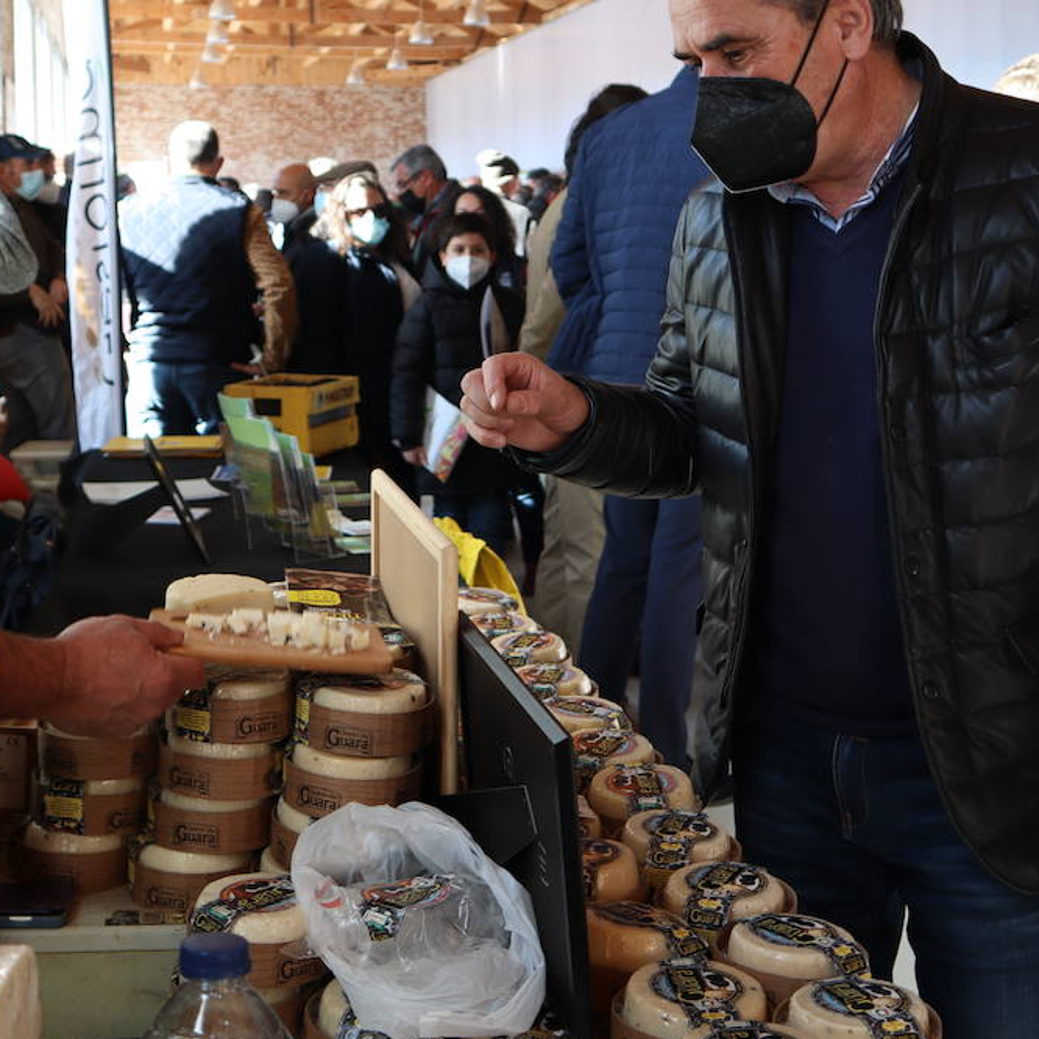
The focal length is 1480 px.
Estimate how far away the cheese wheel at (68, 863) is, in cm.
167.8
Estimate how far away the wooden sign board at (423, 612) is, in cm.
174.7
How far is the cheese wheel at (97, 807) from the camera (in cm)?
168.4
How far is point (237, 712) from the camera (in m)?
1.646
